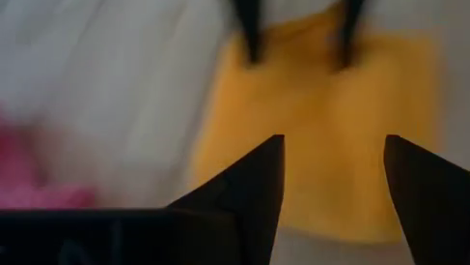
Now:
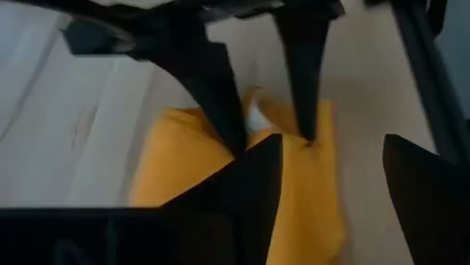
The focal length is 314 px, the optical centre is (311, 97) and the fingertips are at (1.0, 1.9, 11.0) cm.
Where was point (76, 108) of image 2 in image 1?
[165, 4]
